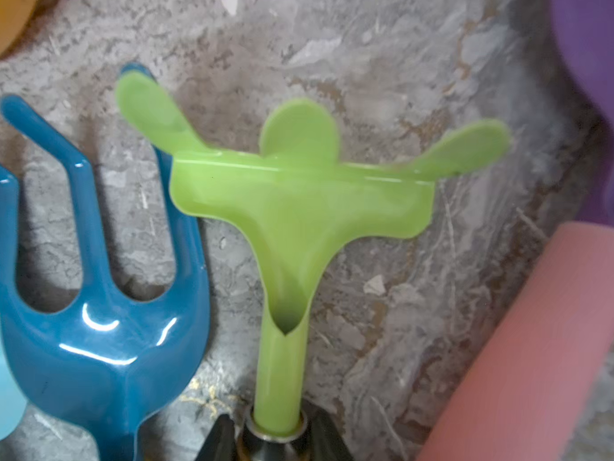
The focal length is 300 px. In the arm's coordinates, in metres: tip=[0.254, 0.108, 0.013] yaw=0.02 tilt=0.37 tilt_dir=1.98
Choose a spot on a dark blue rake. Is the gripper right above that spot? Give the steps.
Dark blue rake: at (105, 328)
Going straight down, the gripper lands at: (277, 430)
Gap right in the picture ≈ -0.057 m
Gap up in the picture ≈ 0.027 m
Picture right, in the arm's axes = (cos(yaw), sin(yaw)) = (cos(0.02), sin(0.02)) = (1.000, 0.020)
Picture up, in the arm's axes = (-sin(yaw), cos(yaw)) = (-0.020, 1.000)
Move = gap right × picture right + gap up × picture up = -0.057 × (1.000, 0.020) + 0.027 × (-0.020, 1.000) = (-0.058, 0.026) m
Target = tip + move = (0.254, 0.108) + (-0.058, 0.026) = (0.196, 0.134) m
Distance to move = √((-0.058)² + 0.026²) = 0.064 m
Lined up (within 0.02 m)? 0.064 ≥ 0.02, so no
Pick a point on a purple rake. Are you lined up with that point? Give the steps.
Purple rake: at (522, 380)
Going straight down, the gripper lands at: (277, 430)
Gap right in the picture ≈ 0.061 m
Gap up in the picture ≈ 0.027 m
Picture right, in the arm's axes = (cos(yaw), sin(yaw)) = (cos(0.02), sin(0.02)) = (1.000, 0.020)
Picture up, in the arm's axes = (-sin(yaw), cos(yaw)) = (-0.020, 1.000)
Move = gap right × picture right + gap up × picture up = 0.061 × (1.000, 0.020) + 0.027 × (-0.020, 1.000) = (0.060, 0.028) m
Target = tip + move = (0.254, 0.108) + (0.060, 0.028) = (0.314, 0.136) m
Distance to move = √(0.060² + 0.028²) = 0.066 m
Lined up (within 0.02 m)? 0.066 ≥ 0.02, so no
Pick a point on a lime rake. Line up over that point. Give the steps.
Lime rake: at (295, 203)
Going straight down, the gripper lands at: (277, 430)
Gap right in the picture ≈ 0.005 m
Gap up in the picture ≈ 0.066 m
Picture right, in the arm's axes = (cos(yaw), sin(yaw)) = (cos(0.02), sin(0.02)) = (1.000, 0.020)
Picture up, in the arm's axes = (-sin(yaw), cos(yaw)) = (-0.020, 1.000)
Move = gap right × picture right + gap up × picture up = 0.005 × (1.000, 0.020) + 0.066 × (-0.020, 1.000) = (0.004, 0.066) m
Target = tip + move = (0.254, 0.108) + (0.004, 0.066) = (0.258, 0.174) m
Distance to move = √(0.004² + 0.066²) = 0.066 m
Lined up to begin with (within 0.02 m)? 0.066 ≥ 0.02, so no
